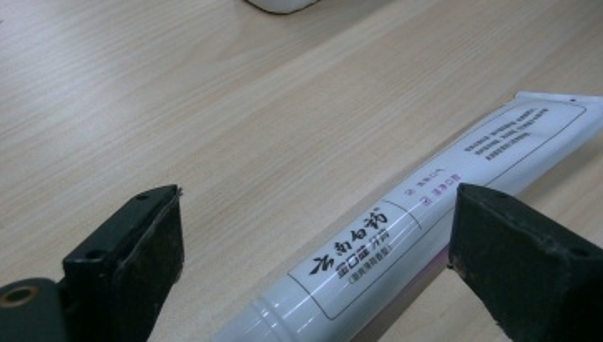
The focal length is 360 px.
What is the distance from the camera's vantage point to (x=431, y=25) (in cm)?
24.4

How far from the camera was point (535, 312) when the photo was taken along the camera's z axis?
69 mm

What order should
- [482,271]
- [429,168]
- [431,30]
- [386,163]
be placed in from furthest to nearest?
1. [431,30]
2. [386,163]
3. [429,168]
4. [482,271]

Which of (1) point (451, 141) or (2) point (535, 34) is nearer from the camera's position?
(1) point (451, 141)

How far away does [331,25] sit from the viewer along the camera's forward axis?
0.801ft

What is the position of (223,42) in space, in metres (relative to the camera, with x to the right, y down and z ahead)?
(-0.051, -0.083, 0.233)

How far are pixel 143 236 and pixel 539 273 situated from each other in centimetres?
7.6

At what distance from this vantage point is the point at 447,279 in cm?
13.9

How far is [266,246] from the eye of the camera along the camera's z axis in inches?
5.78

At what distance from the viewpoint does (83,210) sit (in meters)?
0.157

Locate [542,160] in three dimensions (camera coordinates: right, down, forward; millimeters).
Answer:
(97, -4, 148)

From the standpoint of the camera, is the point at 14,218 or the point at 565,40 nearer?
the point at 14,218

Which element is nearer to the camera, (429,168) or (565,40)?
(429,168)

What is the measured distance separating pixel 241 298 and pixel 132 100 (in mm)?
132

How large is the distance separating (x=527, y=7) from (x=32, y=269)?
12.97 inches

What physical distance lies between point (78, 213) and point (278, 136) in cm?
9.8

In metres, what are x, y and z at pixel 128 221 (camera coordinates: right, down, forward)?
(-0.035, 0.010, 0.072)

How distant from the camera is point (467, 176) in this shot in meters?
0.137

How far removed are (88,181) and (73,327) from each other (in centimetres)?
12.5

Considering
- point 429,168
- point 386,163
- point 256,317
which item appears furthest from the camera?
point 386,163

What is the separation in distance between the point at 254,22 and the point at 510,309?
0.229m

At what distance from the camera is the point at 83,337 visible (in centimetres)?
6.2

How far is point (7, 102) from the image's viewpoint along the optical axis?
0.655ft
